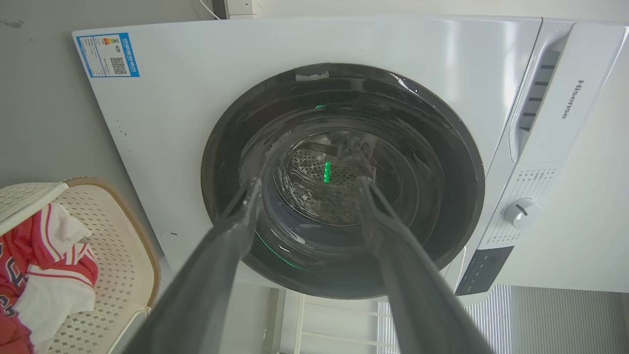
Prompt: i need the depth for point x=134, y=148
Response: 18.8 in.

Prompt: Not the pixel distance, the real one: how far is point x=132, y=321 from point x=451, y=96?
Response: 26.2 in.

Prompt: Looking at this photo, what's the depth of point x=497, y=136?
Response: 14.6 in.

Prompt: How far does point x=524, y=152 lie from the point of view of this shot?
Response: 15.2 in.

Prompt: please estimate depth for point x=451, y=96
Response: 13.7 in.

